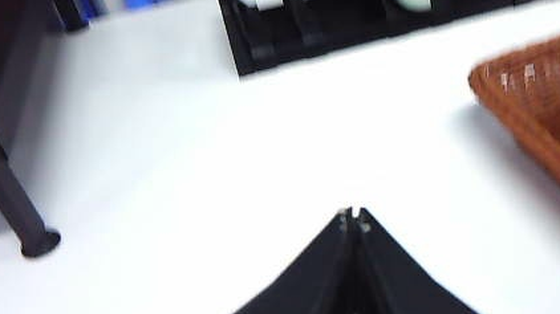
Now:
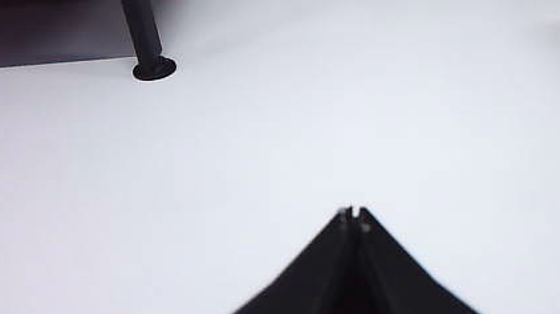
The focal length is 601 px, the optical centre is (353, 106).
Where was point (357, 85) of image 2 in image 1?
[229, 230]
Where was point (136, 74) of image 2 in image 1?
[22, 253]
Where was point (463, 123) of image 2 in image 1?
hidden
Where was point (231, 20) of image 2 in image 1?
[107, 162]
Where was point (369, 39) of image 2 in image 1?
[237, 168]
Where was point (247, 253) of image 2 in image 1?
out of view
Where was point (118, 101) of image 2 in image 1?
[11, 287]
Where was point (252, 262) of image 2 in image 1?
out of view
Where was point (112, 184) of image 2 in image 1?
out of view
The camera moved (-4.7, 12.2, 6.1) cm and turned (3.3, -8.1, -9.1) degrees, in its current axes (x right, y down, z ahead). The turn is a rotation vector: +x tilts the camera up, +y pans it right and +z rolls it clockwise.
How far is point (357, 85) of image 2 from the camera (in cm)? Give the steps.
In image 1: (229, 230)
Lens distortion: small
With the camera's turn undone = (229, 230) rotated by (-3.3, 8.1, 9.1) degrees = (294, 249)
Shift in y = 249 - 85 = 164 px
Pixels from centre = 249 - 106 = 143 px
Depth = (focal length * move down - pixels from centre * move ahead) / shift = (601 * 12.2 - 143 * 6.1) / 164 = (7332.2 - 872.3) / 164 = 6459.9 / 164 = 39.4 cm
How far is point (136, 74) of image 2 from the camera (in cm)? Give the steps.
In image 1: (22, 253)
Lens distortion: small
With the camera's turn undone = (22, 253) rotated by (-3.3, 8.1, 9.1) degrees = (102, 234)
Shift in y = 234 - 74 = 160 px
Pixels from centre = 234 - 106 = 128 px
Depth = (focal length * move down - pixels from centre * move ahead) / shift = (601 * 12.2 - 128 * 6.1) / 160 = (7332.2 - 780.8) / 160 = 6551.4 / 160 = 40.9 cm
